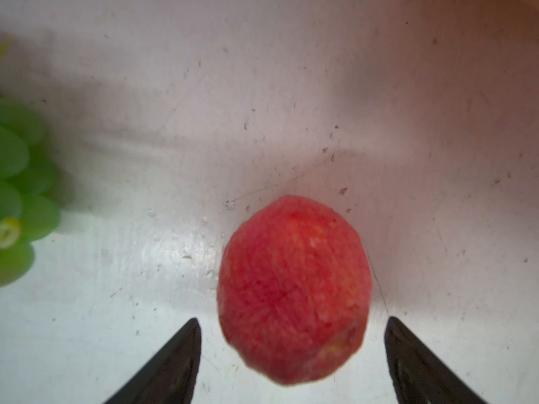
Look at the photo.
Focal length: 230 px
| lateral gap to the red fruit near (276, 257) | left by 0.006 meters |
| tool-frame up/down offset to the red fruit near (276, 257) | up by 0.039 meters |
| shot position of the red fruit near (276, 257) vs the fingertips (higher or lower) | higher |
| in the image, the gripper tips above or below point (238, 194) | below |
